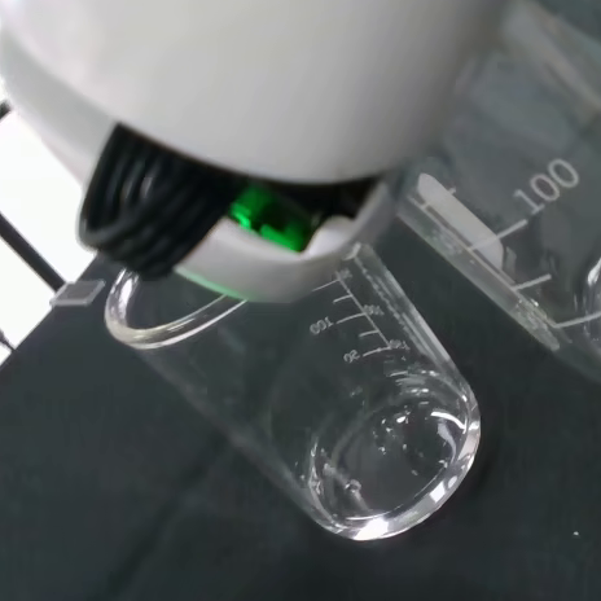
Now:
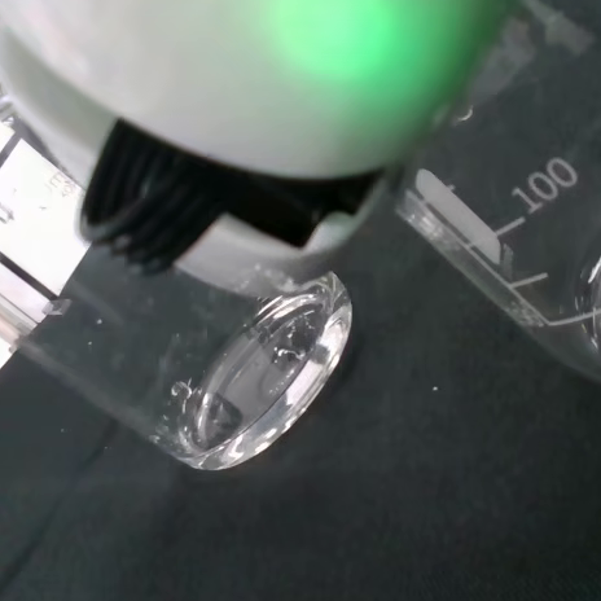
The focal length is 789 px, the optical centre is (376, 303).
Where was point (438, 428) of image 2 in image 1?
[579, 572]
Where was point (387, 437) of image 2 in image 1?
[528, 564]
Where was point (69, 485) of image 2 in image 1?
[168, 496]
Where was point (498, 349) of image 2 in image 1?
out of view
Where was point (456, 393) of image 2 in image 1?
[594, 544]
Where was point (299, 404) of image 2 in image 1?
[433, 501]
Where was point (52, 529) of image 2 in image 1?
[158, 539]
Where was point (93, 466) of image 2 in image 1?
[194, 485]
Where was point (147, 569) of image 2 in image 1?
out of view
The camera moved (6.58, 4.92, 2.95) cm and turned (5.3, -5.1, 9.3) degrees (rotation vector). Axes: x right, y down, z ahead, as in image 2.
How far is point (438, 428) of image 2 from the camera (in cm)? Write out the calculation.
Same point in image 1: (579, 572)
Lens distortion: small
Corrected for the turn = (579, 572) rotated by (-5.3, 5.1, -9.3) degrees = (715, 620)
Parallax in x = 715 - 438 = 277 px
Pixels from centre = 715 - 376 = 339 px
Depth = (focal length × move right - pixels from centre × move ahead) / parallax = (789 × 6.58 - 339 × 2.95) / 277 = (5191.62 - 1000.05) / 277 = 4191.57 / 277 = 15.1 cm
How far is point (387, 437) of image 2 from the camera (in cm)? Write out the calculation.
Same point in image 1: (528, 564)
Lens distortion: small
Corrected for the turn = (528, 564) rotated by (-5.3, 5.1, -9.3) degrees = (658, 619)
Parallax in x = 658 - 387 = 271 px
Pixels from centre = 658 - 376 = 282 px
Depth = (focal length × move right - pixels from centre × move ahead) / parallax = (789 × 6.58 - 282 × 2.95) / 271 = (5191.62 - 831.9) / 271 = 4359.72 / 271 = 16.1 cm
